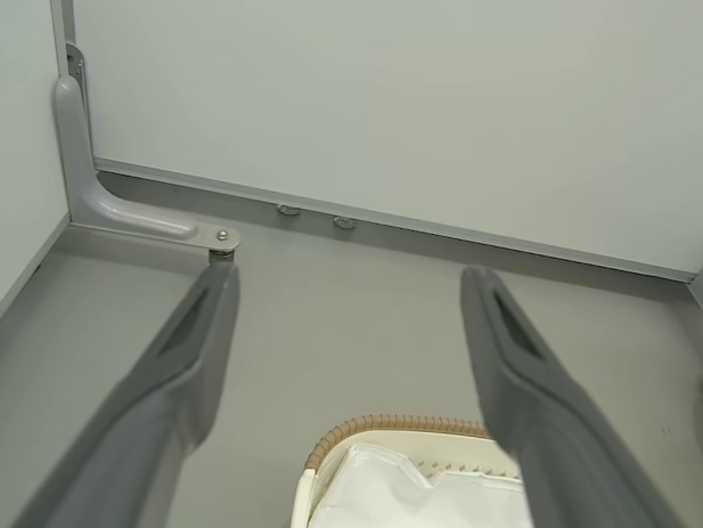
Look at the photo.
Input: From the camera's viewpoint, is the surface at (455, 21) closer in than the surface at (218, 478)?
Output: Nope.
Input: Say the depth of the surface at (667, 262). Tell me briefly.
Output: Its depth is about 91.9 centimeters.
Input: Tell me the distance between the surface at (680, 5) and the surface at (399, 354). Tell me briefly.
Output: Around 56.0 centimeters, point to point.
Input: What distance separates the surface at (667, 262) from the surface at (218, 478)? Tell me briefly.
Output: About 78.2 centimeters apart.
Input: distance from camera to the surface at (100, 14)? Tell me briefly.
Output: The depth is 72.5 centimeters.
Input: What's the depth to the surface at (680, 5)? Tell me briefly.
Output: About 68.8 centimeters from the camera.
Input: Judge whether the surface at (472, 126) lies more than 50 centimeters away from the camera.
Output: Yep.
